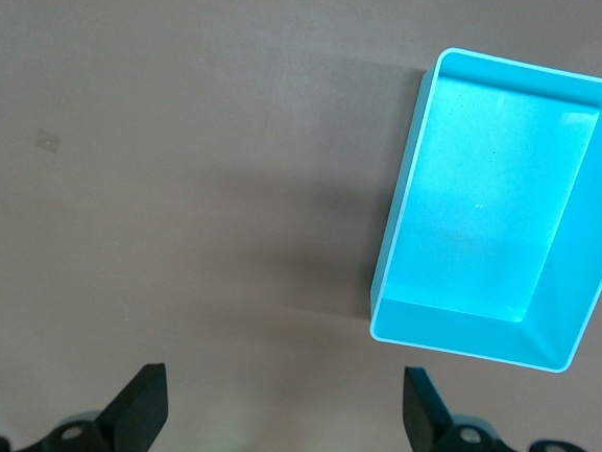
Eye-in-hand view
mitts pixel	Mitts not found
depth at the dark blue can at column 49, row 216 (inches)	Not in the image
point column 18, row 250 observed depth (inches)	22.5
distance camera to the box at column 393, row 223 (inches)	17.7
